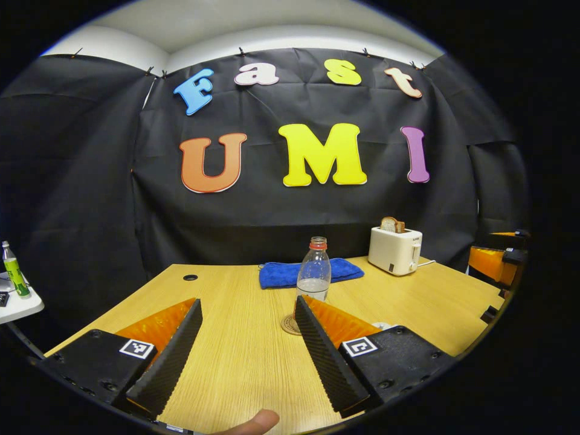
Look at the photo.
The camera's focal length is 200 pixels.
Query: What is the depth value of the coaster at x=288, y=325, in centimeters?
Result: Approximately 34.2 cm
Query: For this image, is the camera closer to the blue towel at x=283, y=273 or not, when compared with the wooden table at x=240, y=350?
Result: No
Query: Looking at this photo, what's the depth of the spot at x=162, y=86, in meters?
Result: Approximately 0.641 m
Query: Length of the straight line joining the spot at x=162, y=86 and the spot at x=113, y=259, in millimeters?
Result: Approximately 1038 mm
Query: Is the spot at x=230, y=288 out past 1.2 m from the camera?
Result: No
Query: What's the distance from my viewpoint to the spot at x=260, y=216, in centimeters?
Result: Approximately 70.2 cm
